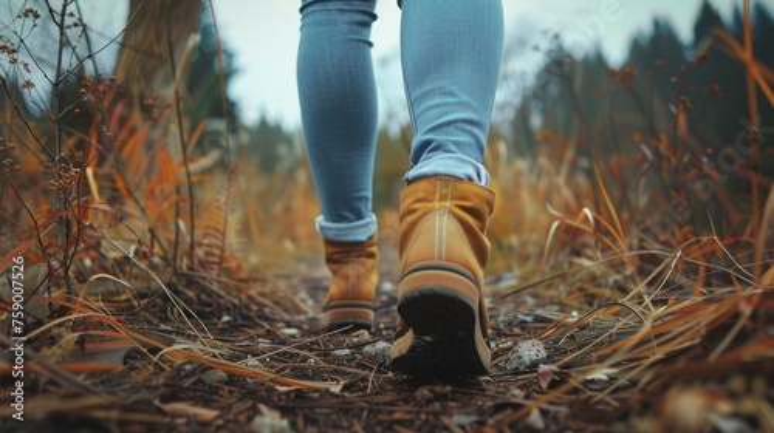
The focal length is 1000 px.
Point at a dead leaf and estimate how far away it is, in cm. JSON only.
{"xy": [191, 412], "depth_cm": 101.2}
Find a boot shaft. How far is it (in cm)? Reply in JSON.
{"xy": [445, 225], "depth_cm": 113.9}
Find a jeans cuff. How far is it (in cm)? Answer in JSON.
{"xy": [449, 169], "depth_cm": 116.2}
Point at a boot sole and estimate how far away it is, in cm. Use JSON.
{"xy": [440, 327], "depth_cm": 109.9}
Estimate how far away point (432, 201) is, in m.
1.164
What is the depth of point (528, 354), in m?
1.249
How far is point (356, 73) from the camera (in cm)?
144.8
